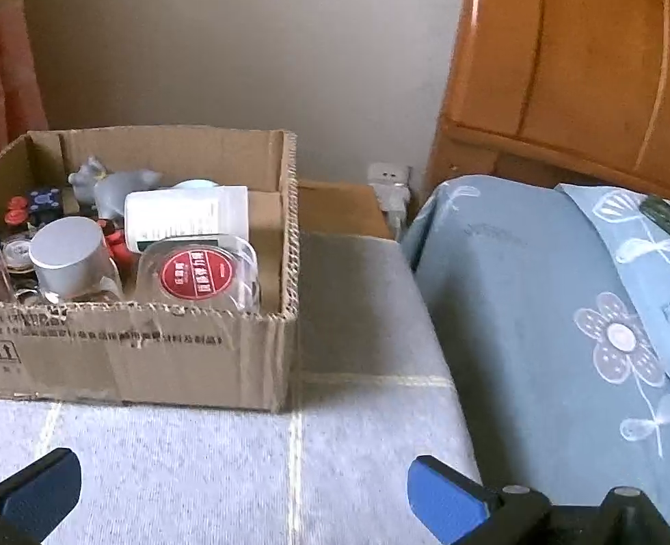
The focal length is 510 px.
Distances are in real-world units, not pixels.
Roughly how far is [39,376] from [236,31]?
77.1 cm

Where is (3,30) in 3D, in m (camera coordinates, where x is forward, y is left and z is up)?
(0.587, 0.473, 0.390)

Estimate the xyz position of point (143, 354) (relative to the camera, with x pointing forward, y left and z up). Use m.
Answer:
(0.248, 0.099, -0.042)

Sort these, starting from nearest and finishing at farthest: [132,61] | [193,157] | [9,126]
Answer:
[193,157], [9,126], [132,61]

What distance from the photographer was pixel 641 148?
774 millimetres

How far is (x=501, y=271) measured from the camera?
0.63m

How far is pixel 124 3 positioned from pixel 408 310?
781 millimetres

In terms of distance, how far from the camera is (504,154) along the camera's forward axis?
2.589ft

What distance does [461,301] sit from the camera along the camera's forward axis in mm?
648

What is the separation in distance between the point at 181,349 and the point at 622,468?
1.442 ft

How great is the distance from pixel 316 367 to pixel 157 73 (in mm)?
773

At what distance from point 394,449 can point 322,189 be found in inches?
11.46

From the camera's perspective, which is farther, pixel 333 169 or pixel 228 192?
pixel 333 169

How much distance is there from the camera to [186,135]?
0.43 metres

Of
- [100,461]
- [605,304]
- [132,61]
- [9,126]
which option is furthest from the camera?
[132,61]

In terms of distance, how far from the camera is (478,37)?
27.00 inches

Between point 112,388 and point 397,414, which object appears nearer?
point 112,388

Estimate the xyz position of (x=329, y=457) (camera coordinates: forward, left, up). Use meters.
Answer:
(0.276, 0.002, -0.104)

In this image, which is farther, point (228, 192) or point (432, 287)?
point (432, 287)

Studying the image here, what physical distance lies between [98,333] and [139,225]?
4.31 inches

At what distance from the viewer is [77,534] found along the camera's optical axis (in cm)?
21.0

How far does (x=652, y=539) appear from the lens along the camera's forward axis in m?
0.07

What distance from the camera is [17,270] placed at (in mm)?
292
